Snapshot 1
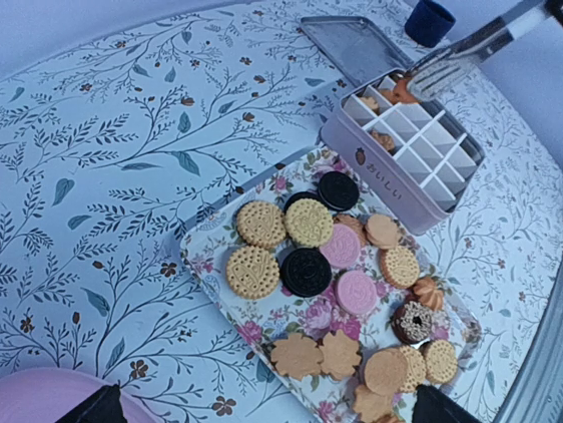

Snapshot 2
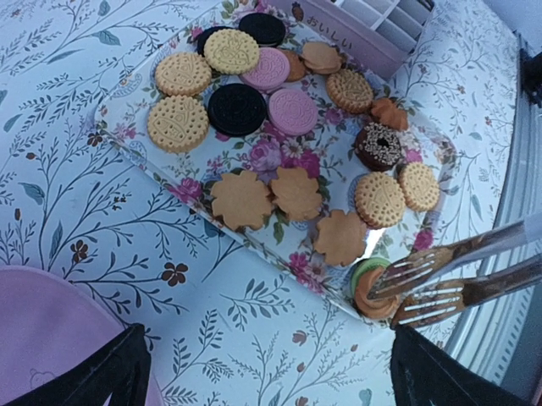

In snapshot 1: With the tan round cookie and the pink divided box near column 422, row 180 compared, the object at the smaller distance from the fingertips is the tan round cookie.
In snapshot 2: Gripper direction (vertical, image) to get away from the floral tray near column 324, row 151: down.
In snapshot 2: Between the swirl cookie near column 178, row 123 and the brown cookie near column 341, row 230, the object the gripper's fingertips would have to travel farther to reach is the swirl cookie.
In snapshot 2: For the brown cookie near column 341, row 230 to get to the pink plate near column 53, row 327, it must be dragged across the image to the left.
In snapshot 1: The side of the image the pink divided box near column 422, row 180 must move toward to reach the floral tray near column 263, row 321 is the left.
